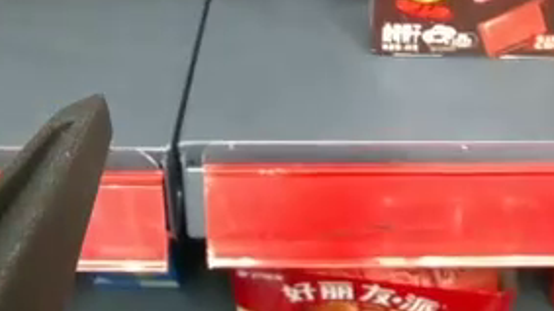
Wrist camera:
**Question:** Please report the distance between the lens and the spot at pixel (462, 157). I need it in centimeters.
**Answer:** Depth: 23.9 centimeters.

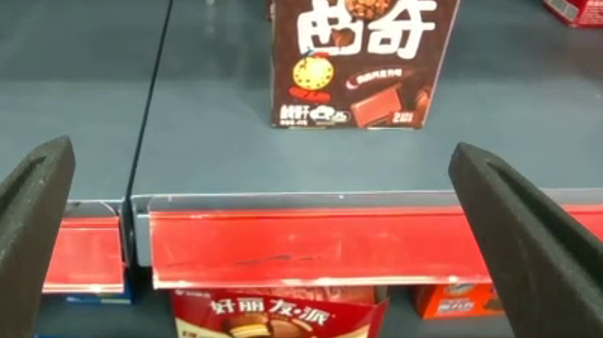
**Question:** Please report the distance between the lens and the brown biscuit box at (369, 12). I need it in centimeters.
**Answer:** Depth: 25.9 centimeters.

